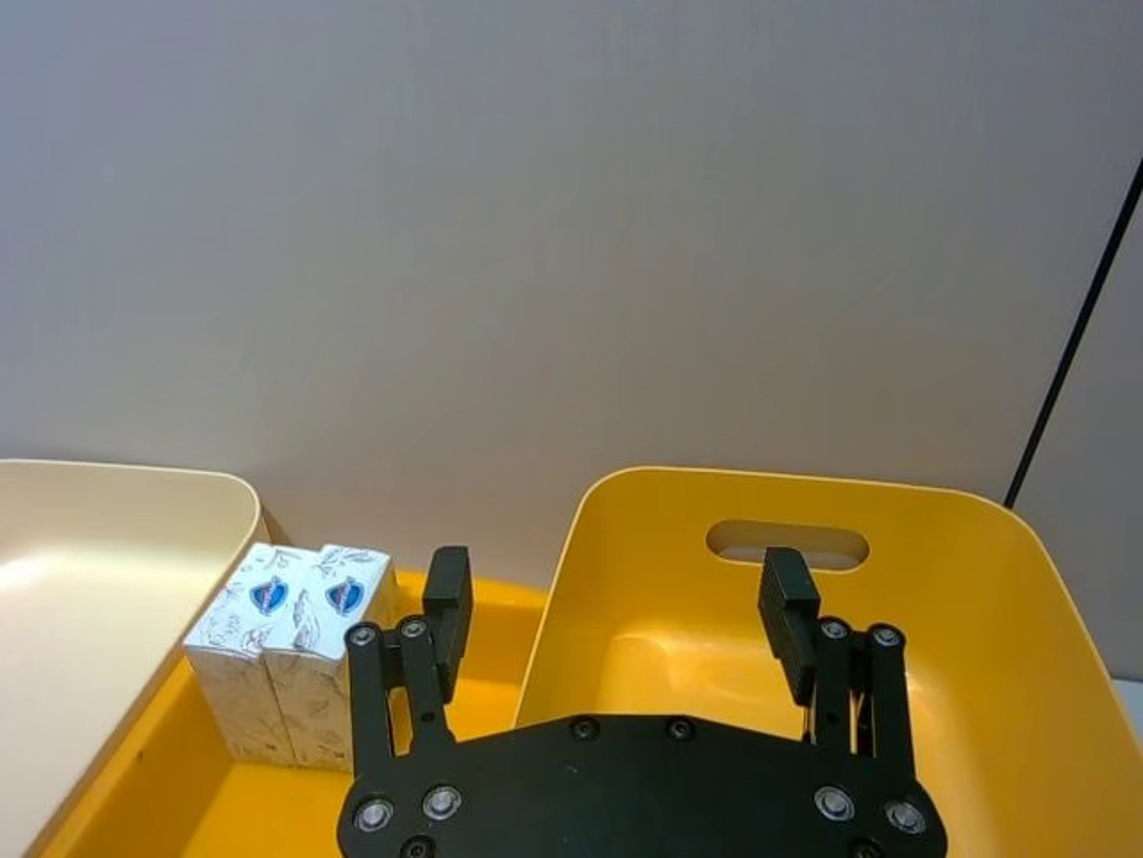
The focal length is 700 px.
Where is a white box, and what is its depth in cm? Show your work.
Location: (350, 585)
Opposite edges: (294, 749), (356, 549)
Size in pixels = sqrt((356 - 294)^2 + (749 - 549)^2) = 209 px
Real size ≈ 10.1 cm
Depth = focal length * real size / size in pixels = 700 * 10.1 / 209 = 33.8 cm
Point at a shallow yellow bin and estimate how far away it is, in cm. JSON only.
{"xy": [1029, 760], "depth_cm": 28.2}
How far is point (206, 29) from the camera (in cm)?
26.9
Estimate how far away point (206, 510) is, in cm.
44.0
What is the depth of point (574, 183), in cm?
27.5
